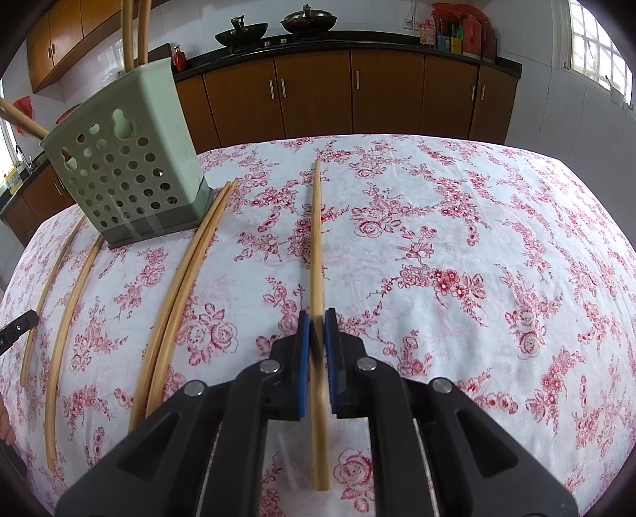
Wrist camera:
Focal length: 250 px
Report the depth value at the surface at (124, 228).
From the viewpoint of this photo, the surface at (124, 228) is 173 mm away.
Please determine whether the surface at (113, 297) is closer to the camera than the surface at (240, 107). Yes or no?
yes
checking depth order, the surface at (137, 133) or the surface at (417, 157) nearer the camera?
In this photo, of the surface at (137, 133) and the surface at (417, 157), the one closer to the camera is the surface at (137, 133).
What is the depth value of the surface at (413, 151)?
The distance from the camera to the surface at (413, 151) comes out to 251 mm.
